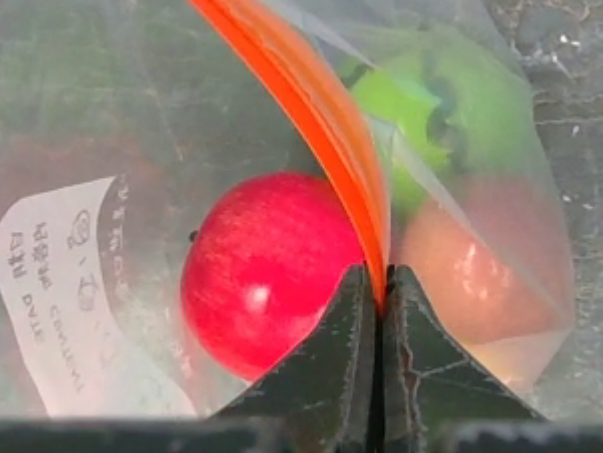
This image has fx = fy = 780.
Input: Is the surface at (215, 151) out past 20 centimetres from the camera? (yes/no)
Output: yes
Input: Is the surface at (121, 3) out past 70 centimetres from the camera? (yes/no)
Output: no
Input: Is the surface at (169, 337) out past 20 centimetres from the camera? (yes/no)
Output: yes
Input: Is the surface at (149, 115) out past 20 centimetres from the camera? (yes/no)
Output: yes
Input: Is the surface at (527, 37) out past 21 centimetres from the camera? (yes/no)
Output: yes
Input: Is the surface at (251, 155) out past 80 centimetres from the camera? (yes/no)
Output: no
